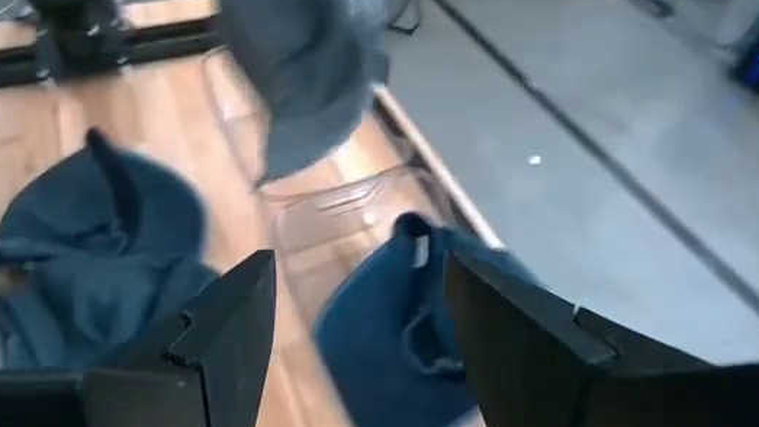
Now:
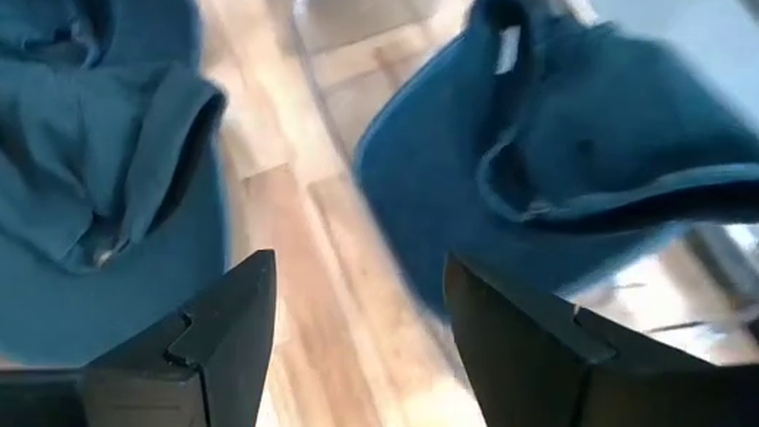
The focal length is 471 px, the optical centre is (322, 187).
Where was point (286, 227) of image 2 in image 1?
hidden
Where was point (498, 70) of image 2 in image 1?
[415, 265]
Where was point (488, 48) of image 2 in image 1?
[407, 250]
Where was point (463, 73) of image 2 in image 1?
[390, 267]
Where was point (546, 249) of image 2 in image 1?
[448, 394]
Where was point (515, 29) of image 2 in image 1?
[425, 237]
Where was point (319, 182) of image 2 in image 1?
[288, 346]
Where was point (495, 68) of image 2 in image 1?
[413, 264]
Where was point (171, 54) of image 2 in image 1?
[183, 246]
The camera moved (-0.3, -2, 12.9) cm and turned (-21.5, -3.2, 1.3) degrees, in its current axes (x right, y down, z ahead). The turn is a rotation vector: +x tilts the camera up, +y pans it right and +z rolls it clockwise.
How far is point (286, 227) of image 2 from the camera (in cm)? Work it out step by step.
In image 1: hidden, so can't triangulate
Estimated depth ≈ 33.9 cm
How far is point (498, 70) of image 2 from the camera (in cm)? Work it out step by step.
In image 1: (415, 265)
Lens distortion: small
Without the rotation = (415, 265) rotated by (21.5, 3.2, -1.3) degrees = (444, 83)
Disparity in x = 444 - 498 = -54 px
Pixels from centre = 444 - 322 = 122 px
Depth = (focal length * move right - pixels from centre * move ahead) / disparity = (471 * (-0.3) - 122 * 12.9) / (-54) = (-141.3 - 1573.8) / (-54) = -1715.1 / (-54) = 31.8 cm
